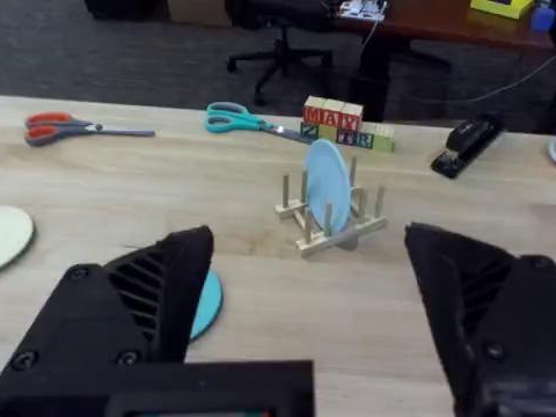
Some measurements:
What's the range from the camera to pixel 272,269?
Approx. 51.1cm.
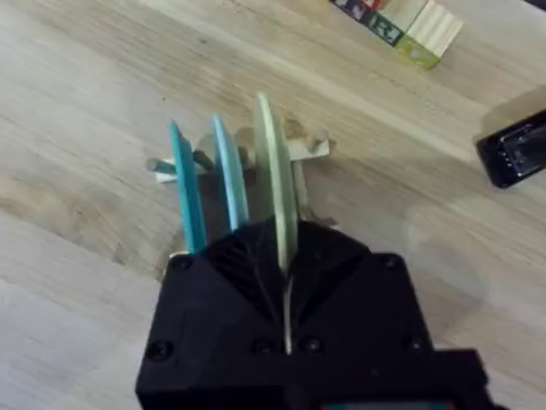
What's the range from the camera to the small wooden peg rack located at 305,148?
Approx. 30.0cm.
